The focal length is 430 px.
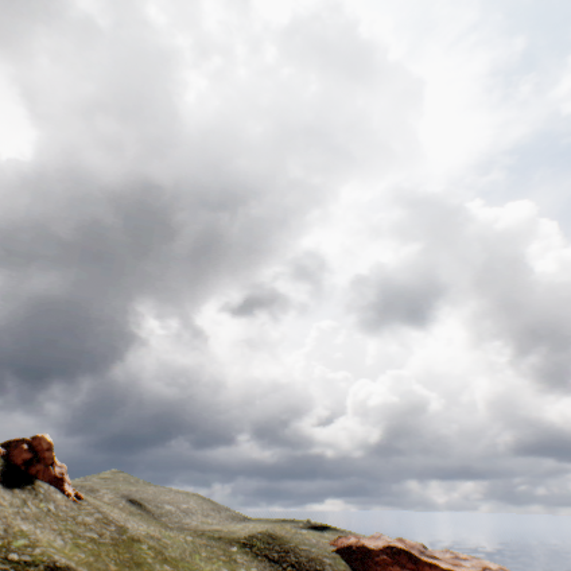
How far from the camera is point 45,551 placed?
49.2 meters

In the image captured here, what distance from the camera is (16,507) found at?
56.8 m

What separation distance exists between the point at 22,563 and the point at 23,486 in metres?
18.1

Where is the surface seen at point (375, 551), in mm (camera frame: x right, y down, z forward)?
(13464, 42912, 74100)

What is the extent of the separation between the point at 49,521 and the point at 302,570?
120ft

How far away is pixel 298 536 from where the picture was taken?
78.4 metres

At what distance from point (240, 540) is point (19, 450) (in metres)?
38.6

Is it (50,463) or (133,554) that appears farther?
(50,463)

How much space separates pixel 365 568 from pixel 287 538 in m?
13.0

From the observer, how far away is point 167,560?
58.9 meters

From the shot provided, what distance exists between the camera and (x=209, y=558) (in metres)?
63.9

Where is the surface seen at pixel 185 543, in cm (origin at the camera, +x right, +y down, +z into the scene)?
(-1609, 3949, 6664)

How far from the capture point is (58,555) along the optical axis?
162ft

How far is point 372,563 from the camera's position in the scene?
239 feet

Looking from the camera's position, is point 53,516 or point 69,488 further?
point 69,488

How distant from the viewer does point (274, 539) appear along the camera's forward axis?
73.9 m

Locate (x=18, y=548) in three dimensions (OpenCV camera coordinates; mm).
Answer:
(-31381, 30576, 48161)

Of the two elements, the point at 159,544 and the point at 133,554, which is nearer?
the point at 133,554

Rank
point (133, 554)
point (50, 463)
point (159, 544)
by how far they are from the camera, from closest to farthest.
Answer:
point (133, 554) → point (159, 544) → point (50, 463)

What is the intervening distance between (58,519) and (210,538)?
26100 mm

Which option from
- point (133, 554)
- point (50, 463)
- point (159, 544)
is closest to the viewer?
point (133, 554)

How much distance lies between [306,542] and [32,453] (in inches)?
1891

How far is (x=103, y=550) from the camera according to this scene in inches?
2186
